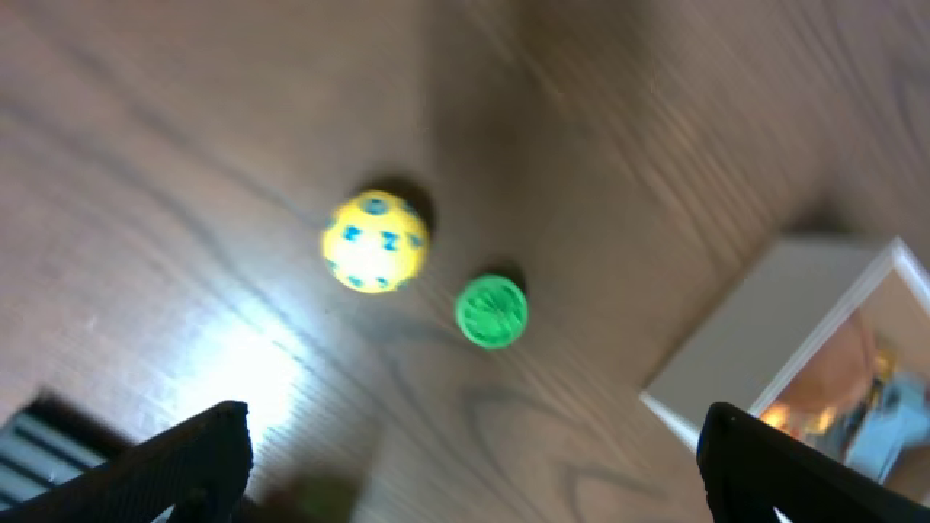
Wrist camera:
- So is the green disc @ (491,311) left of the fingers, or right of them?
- Right, as far as I can tell.
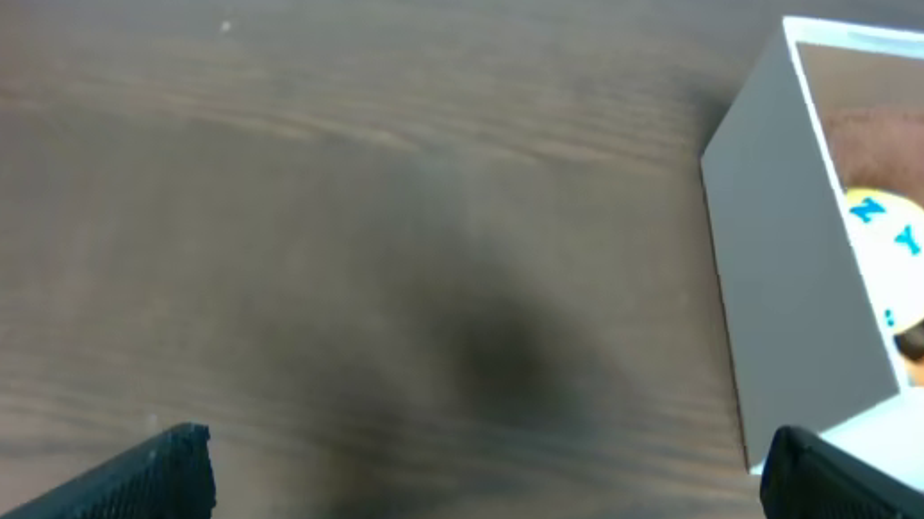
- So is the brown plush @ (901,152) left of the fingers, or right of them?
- Right, as far as I can tell.
